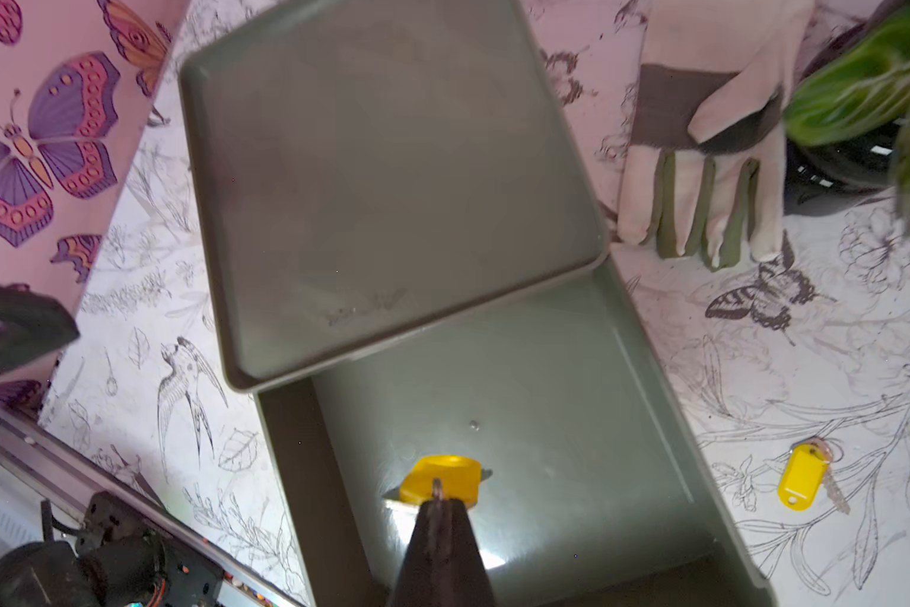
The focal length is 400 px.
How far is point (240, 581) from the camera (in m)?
0.430
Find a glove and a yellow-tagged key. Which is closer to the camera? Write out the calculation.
Glove: pixel (705, 165), depth ≈ 34.9 cm
Yellow-tagged key: pixel (808, 464), depth ≈ 30.9 cm
Compare the depths: 30.9 < 34.9
Closer: yellow-tagged key
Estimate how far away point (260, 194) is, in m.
0.227
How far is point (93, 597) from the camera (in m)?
0.369
